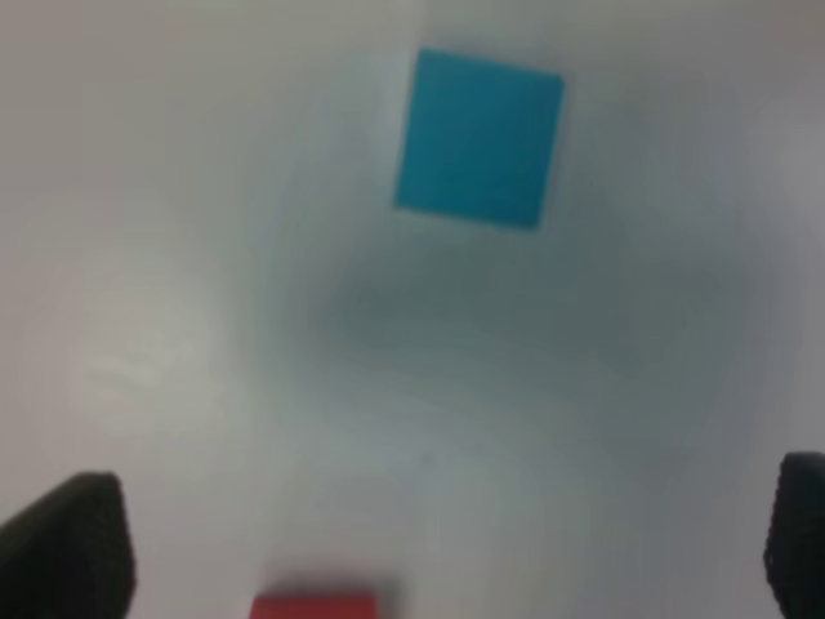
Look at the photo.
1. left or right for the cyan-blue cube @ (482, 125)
Right.
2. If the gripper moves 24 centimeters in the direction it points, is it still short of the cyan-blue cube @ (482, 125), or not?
No.
